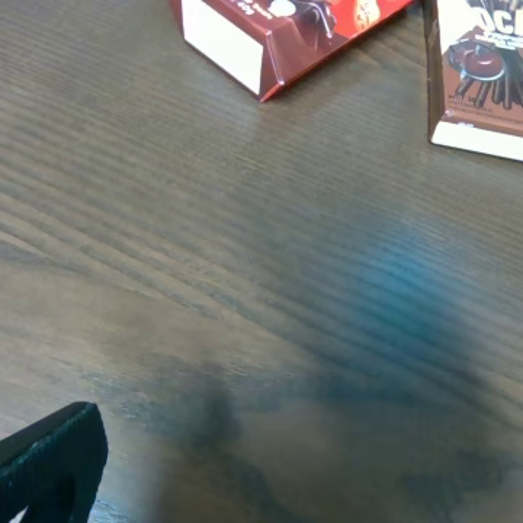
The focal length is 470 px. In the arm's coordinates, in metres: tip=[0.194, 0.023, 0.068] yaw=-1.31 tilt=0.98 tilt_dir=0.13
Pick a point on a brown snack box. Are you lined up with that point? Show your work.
Brown snack box: at (503, 114)
Where the gripper would land, going straight down: (266, 469)
Gap right in the image: about 0.106 m
Gap up in the image: about 0.166 m
Image right, in the arm's axes = (cos(yaw), sin(yaw)) = (cos(-1.31), sin(-1.31)) = (0.258, -0.966)
Image up, in the arm's axes = (-sin(yaw), cos(yaw)) = (0.966, 0.258)
Move = gap right * image right + gap up * image up = 0.106 * (0.258, -0.966) + 0.166 * (0.966, 0.258) = (0.188, -0.060) m
Goal = tip + move = (0.194, 0.023) + (0.188, -0.060) = (0.382, -0.037) m
Length of the move = sqrt(0.188^2 + (-0.060)^2) = 0.197 m
Lined up (within 0.02 m)? 0.197 >= 0.02, so no
